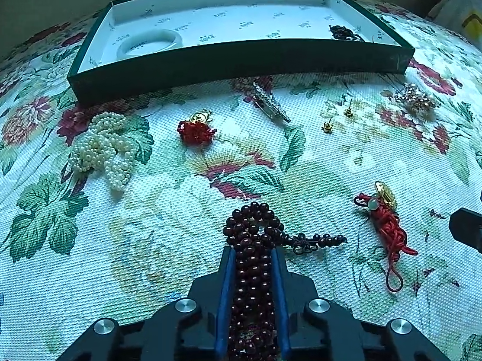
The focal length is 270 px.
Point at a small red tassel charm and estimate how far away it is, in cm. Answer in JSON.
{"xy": [194, 132], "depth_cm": 16.6}
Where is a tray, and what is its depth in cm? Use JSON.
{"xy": [192, 34], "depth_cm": 25.7}
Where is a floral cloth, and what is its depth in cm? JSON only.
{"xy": [48, 280], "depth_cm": 11.4}
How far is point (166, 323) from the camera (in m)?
0.07
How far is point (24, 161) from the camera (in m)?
0.16
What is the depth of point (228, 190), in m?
0.15
